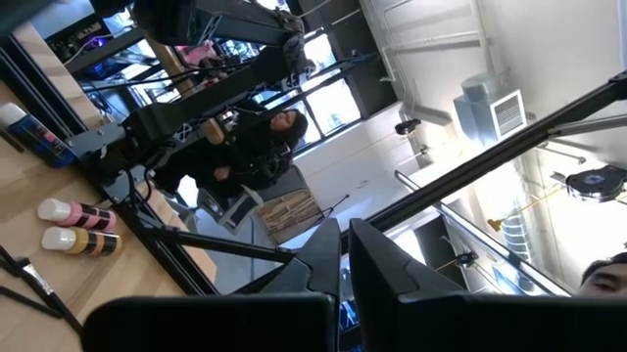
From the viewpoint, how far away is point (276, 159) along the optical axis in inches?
75.19

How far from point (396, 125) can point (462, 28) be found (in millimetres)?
2113

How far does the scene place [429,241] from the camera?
529.5cm

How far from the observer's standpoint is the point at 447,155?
4591 mm

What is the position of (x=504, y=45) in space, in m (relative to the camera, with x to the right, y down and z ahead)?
(1.674, -1.190, 2.791)

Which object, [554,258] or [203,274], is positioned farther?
[554,258]

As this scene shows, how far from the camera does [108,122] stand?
66.2 centimetres

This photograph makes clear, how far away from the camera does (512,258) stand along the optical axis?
9.325 feet

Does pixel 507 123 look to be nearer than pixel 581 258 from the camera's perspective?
Yes

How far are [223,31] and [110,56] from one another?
1577 mm

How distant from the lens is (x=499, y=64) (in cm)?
295.2

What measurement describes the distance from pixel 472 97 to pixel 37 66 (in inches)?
124.31

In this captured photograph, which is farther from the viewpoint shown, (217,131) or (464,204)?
(464,204)

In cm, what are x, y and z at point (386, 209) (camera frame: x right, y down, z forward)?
(14.8, 6.4, 66.3)

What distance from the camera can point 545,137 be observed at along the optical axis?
666 millimetres

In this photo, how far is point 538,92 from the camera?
270.8cm

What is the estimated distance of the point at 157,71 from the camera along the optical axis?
8.550ft

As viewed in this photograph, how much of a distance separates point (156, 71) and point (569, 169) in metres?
3.667

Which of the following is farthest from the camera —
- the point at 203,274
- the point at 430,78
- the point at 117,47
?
the point at 430,78

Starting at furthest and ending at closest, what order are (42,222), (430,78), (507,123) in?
1. (430,78)
2. (507,123)
3. (42,222)

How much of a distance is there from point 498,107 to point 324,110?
2730mm

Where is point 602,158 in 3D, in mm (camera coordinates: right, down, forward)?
(2245, -159, 2460)

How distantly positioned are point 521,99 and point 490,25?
2.351 ft
